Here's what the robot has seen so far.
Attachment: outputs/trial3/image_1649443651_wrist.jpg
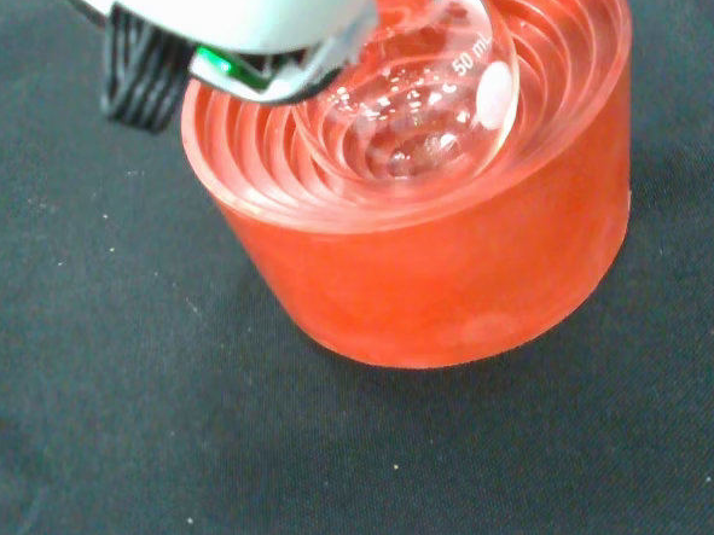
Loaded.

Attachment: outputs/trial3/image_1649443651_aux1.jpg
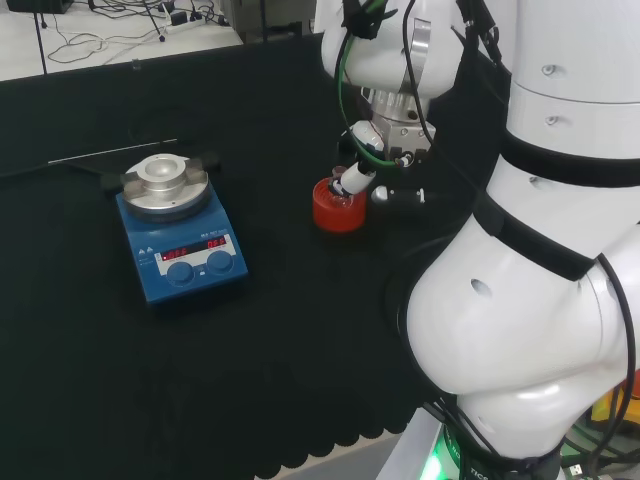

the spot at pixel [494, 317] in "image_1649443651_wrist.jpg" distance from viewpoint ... 15.1 cm
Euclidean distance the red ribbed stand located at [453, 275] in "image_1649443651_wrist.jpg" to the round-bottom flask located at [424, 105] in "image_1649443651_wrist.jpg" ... 3.6 cm
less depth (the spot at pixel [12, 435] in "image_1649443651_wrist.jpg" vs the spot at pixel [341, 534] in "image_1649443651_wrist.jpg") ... the spot at pixel [341, 534] in "image_1649443651_wrist.jpg"
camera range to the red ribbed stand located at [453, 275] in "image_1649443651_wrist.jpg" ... 13.8 cm
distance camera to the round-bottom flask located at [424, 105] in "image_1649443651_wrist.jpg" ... 14.8 cm
